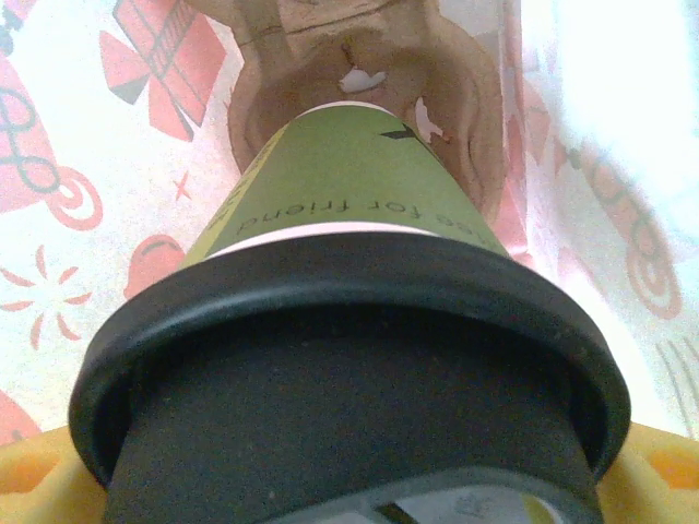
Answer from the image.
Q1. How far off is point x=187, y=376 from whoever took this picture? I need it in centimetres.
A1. 5.7

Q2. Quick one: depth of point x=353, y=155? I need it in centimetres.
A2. 9.0

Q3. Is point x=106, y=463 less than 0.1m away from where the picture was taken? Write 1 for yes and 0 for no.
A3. 1

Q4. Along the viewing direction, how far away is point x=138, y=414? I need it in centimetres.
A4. 6.1

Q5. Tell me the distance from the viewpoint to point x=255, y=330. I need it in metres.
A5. 0.057

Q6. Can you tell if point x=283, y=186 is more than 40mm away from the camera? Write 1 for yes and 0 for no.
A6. 1

